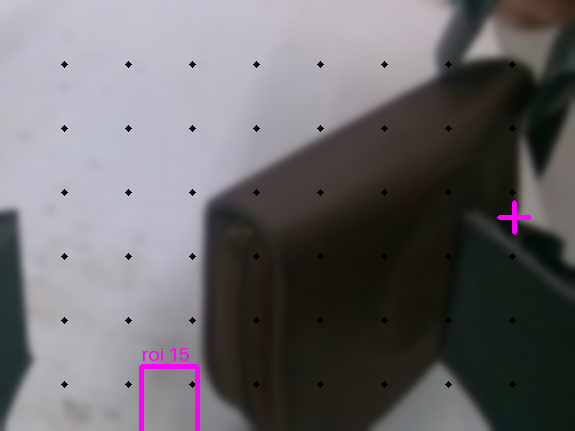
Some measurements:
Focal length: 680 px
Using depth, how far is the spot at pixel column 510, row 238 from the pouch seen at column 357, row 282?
2.7in
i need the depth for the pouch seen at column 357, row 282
6.6in
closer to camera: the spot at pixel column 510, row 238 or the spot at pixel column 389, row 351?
The spot at pixel column 510, row 238
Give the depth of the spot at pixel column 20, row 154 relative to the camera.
10.0in
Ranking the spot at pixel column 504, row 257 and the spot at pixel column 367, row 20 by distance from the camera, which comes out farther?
The spot at pixel column 367, row 20
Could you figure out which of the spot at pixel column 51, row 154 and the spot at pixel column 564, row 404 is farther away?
The spot at pixel column 51, row 154
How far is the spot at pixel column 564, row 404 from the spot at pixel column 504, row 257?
0.9in
